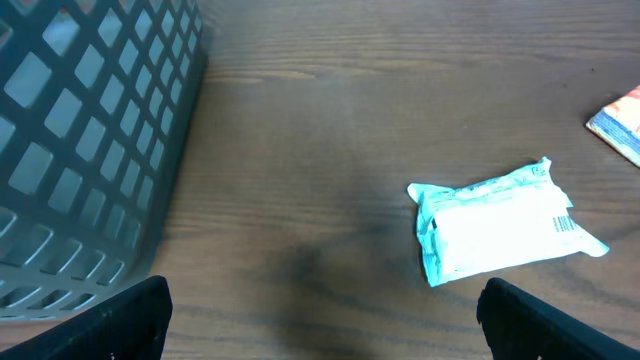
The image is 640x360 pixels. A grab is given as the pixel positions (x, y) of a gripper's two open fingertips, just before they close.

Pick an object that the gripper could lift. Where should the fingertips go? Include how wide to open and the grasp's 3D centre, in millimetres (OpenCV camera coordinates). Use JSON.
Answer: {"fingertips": [[476, 176], [522, 281]], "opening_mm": 90, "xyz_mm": [138, 35, 256]}

